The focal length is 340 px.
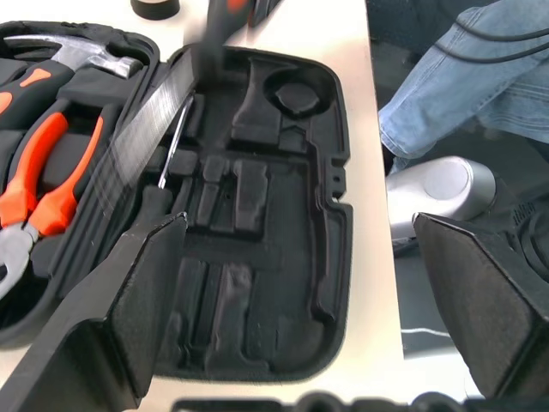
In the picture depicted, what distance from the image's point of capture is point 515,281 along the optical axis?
6.2 cm

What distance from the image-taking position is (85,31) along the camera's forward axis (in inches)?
10.94

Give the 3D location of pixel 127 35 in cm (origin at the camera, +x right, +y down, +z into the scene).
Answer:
(-12.2, -14.3, 28.0)

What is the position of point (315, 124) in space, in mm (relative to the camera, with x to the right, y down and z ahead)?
(30, -61, 253)

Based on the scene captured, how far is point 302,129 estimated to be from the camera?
258 mm

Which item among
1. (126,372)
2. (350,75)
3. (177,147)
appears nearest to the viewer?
(126,372)

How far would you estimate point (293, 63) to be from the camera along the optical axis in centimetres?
28.4

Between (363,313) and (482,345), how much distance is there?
142 mm

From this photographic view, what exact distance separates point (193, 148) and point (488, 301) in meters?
0.21

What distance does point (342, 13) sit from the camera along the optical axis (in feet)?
1.26

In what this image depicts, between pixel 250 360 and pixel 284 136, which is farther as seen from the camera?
pixel 284 136

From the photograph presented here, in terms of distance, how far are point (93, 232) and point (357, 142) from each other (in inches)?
8.01

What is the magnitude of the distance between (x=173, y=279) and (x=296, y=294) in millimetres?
123

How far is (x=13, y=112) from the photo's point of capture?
227mm

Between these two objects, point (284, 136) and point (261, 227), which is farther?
point (284, 136)

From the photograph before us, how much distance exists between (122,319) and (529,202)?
0.43 metres

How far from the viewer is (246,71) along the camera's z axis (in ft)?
0.94

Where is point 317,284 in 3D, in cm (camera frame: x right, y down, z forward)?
(2.5, 4.4, 19.5)

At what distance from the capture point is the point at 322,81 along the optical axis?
0.924 feet

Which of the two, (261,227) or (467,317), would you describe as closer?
(467,317)

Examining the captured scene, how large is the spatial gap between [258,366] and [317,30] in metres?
0.33

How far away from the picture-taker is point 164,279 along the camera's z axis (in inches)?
3.19

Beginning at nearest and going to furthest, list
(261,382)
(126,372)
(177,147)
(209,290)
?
(126,372)
(261,382)
(209,290)
(177,147)
